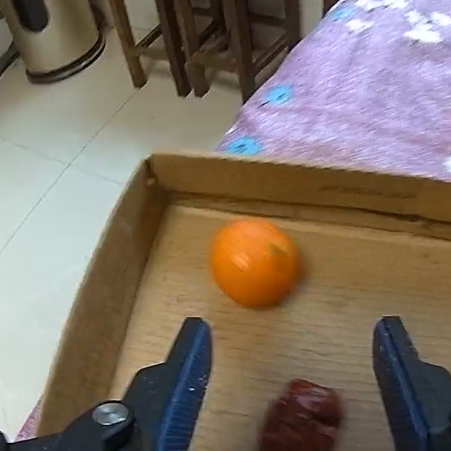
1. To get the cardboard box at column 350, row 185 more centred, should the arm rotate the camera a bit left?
no
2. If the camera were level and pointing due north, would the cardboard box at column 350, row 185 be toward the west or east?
east
